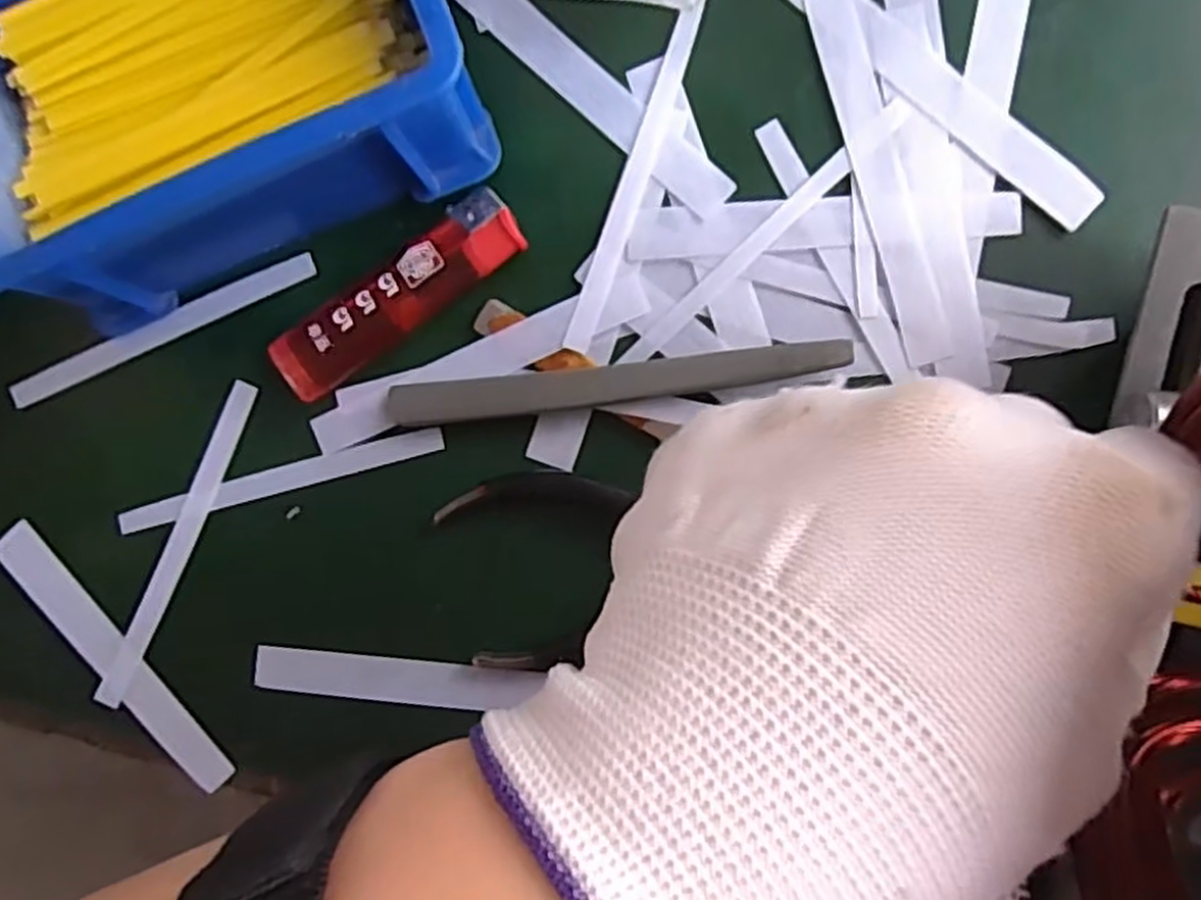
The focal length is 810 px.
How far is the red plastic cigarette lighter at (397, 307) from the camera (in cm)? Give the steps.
Endpoints: (285, 381), (511, 211)
Real span ~ 8.5 cm
Span in the image = sqrt((511 - 285)**2 + (381 - 211)**2) = 283 px
Distance = focal length * real span / span in the image = 810 * 8.5 / 283 = 24.3 cm
